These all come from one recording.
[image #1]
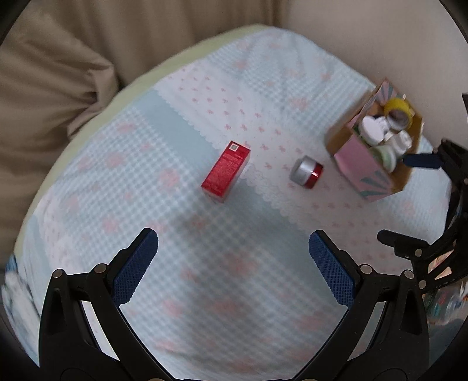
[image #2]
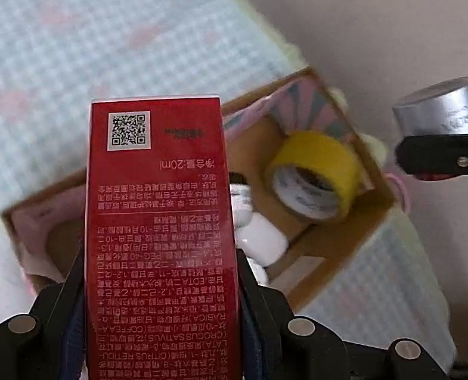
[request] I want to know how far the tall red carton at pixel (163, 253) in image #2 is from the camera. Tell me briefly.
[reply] That's 94 millimetres.
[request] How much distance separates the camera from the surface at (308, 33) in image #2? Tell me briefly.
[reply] Maybe 635 millimetres.
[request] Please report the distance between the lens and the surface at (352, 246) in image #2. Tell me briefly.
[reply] 319 millimetres, roughly.
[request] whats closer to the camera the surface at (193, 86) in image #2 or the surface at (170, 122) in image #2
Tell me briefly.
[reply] The surface at (170, 122) in image #2 is the nearer one.
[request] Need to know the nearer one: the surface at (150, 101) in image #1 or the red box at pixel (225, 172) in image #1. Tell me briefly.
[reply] The red box at pixel (225, 172) in image #1, I think.
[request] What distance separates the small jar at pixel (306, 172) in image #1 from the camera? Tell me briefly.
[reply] Its depth is about 303 millimetres.
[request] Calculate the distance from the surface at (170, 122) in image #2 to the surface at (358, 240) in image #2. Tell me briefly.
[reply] Around 263 millimetres.
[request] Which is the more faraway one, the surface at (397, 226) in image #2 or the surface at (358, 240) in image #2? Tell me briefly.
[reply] It would be the surface at (397, 226) in image #2.
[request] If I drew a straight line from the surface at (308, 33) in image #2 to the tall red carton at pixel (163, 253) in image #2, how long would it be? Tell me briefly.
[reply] My estimate is 641 millimetres.
